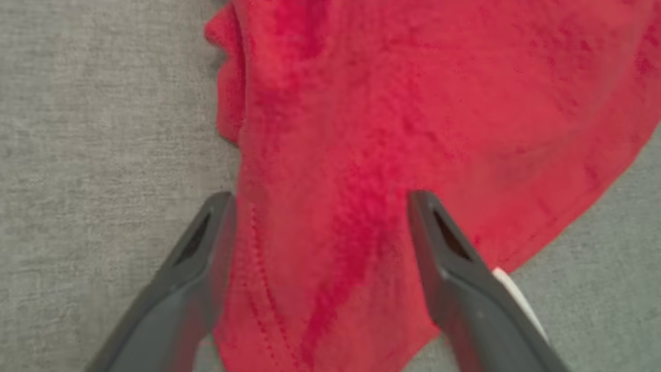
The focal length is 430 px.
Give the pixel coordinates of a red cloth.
(437,31)
